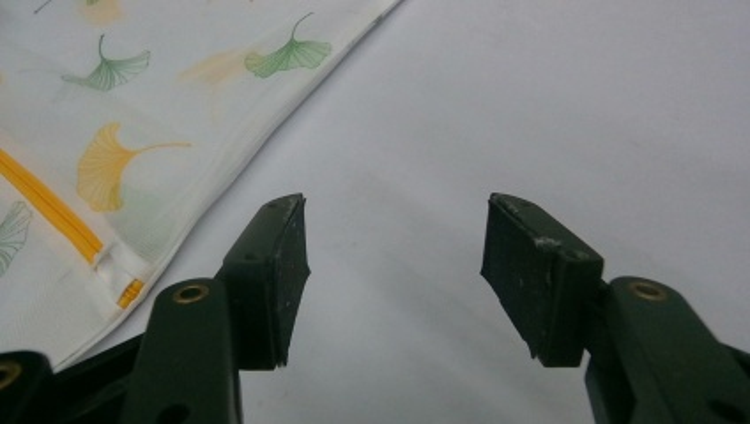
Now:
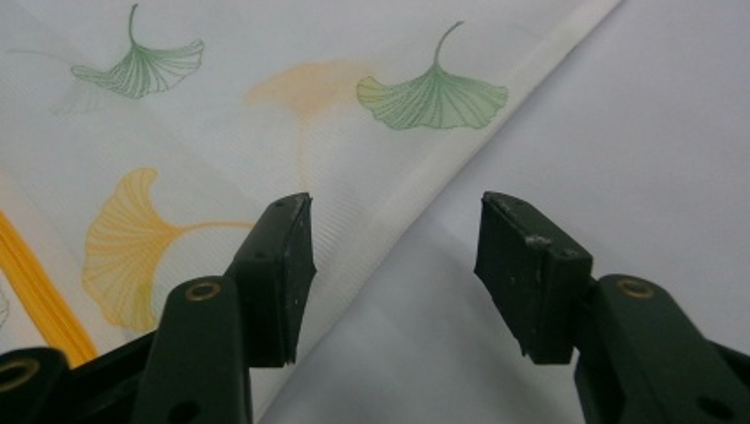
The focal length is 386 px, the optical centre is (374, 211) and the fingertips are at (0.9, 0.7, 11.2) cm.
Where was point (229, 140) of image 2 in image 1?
[167, 104]
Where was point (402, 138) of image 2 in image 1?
[268, 81]
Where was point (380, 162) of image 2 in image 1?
[256, 98]
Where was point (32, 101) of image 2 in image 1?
[36, 100]
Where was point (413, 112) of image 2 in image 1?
[275, 66]
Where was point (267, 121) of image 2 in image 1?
[191, 90]
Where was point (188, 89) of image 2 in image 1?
[140, 80]
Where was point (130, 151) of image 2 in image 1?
[103, 118]
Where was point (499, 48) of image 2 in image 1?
[330, 22]
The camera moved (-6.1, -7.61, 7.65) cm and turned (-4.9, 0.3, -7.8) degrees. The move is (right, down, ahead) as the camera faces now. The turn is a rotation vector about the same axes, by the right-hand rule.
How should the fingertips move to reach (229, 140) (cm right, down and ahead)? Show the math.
In image 1: (167, 104)
Lens distortion: small
With the camera's turn undone = (167, 104) rotated by (4.9, -0.3, 7.8) degrees = (177, 39)
Shift in y = 39 − 140 = -101 px
Pixels from centre = 39 − 211 = -172 px
Depth = (focal length × move down − pixels from centre × move ahead) / shift = (386 × (-7.61) − (-172) × 7.65) / (-101) = (-2937.46 − (-1315.8)) / (-101) = -1621.66 / (-101) = 16.1 cm
Right of the camera = (x − centre x) × depth / focal length = (229 − 374) × 16.1 / 386 = -6.0 cm
Down from the camera = (y − centre y) × depth / focal length = (140 − 211) × 16.1 / 386 = -3.0 cm
Offset = (right, down, depth) − fingertips = (-6.0, -3.0, 16.1) − (0.9, 0.7, 11.2) = (-6.9, -3.7, 4.9) cm
Between the fingers? no
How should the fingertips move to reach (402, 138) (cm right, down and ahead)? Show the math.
In image 1: (268, 81)
Lens distortion: small
With the camera's turn undone = (268, 81) rotated by (4.9, -0.3, 7.8) degrees = (284, 29)
Shift in x = 284 − 402 = -118 px
Pixels from centre = 284 − 374 = -90 px
Depth = (focal length × move right − pixels from centre × move ahead) / shift = (386 × (-6.1) − (-90) × 7.65) / (-118) = (-2354.6 − (-688.5)) / (-118) = -1666.1 / (-118) = 14.1 cm
Right of the camera = (x − centre x) × depth / focal length = (402 − 374) × 14.1 / 386 = 1.0 cm
Down from the camera = (y − centre y) × depth / focal length = (138 − 211) × 14.1 / 386 = -2.7 cm
Offset = (right, down, depth) − fingertips = (1.0, -2.7, 14.1) − (0.9, 0.7, 11.2) = (0.1, -3.4, 2.9) cm
Between the fingers? no
